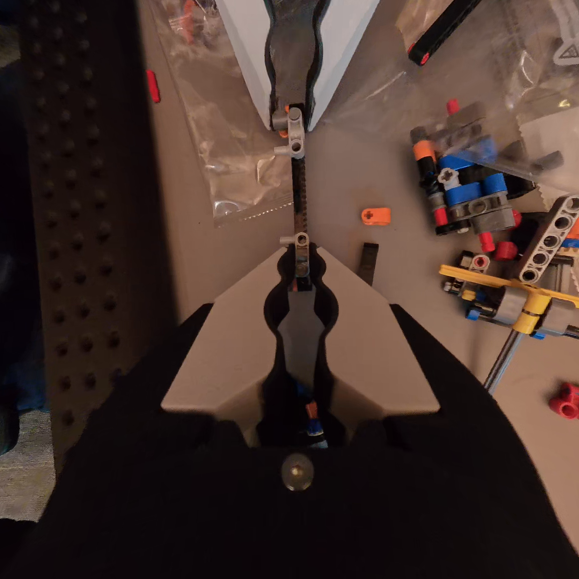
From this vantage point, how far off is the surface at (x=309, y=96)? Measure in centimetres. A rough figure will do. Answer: 14
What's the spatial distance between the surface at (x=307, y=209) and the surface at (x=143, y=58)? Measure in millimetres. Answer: 174
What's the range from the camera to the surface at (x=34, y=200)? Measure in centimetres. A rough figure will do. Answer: 20
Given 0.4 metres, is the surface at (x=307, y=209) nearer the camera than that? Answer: Yes.
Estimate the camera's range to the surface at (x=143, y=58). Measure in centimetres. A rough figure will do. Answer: 21
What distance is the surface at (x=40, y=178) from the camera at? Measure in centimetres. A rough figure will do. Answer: 20
